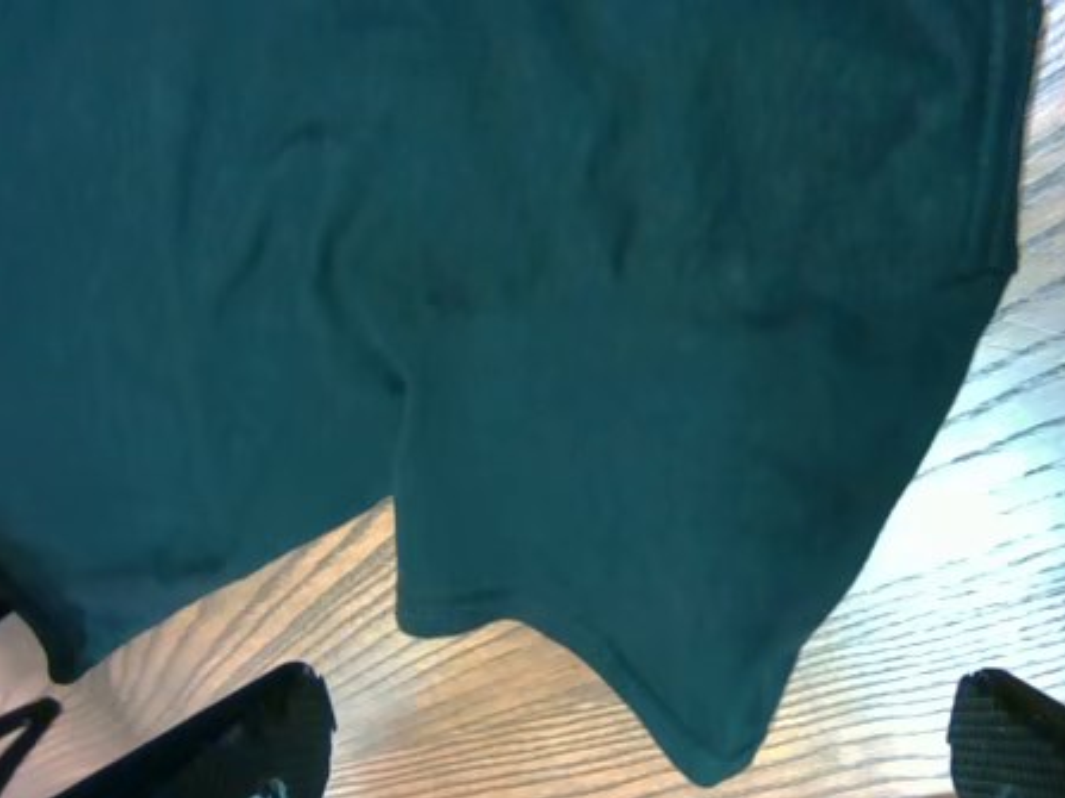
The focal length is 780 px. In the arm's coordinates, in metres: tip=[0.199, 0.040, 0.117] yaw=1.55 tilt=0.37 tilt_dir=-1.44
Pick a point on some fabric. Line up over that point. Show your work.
Fabric: pixel (542, 265)
Where the gripper would land: (819, 349)
Gap right in the image ~ -0.080 m
Gap up in the image ~ 0.013 m
Image right, in the arm's axes = (cos(yaw), sin(yaw)) = (cos(1.55), sin(1.55)) = (0.021, 1.000)
Image up, in the arm's axes = (-sin(yaw), cos(yaw)) = (-1.000, 0.021)
Move = gap right * image right + gap up * image up = -0.080 * (0.021, 1.000) + 0.013 * (-1.000, 0.021) = (-0.015, -0.080) m
Goal = tip + move = (0.199, 0.040) + (-0.015, -0.080) = (0.184, -0.040) m
Distance to move = sqrt((-0.015)**2 + (-0.080)**2) = 0.081 m
Lined up before the move (within 0.02 m)? 0.081 >= 0.02, so no
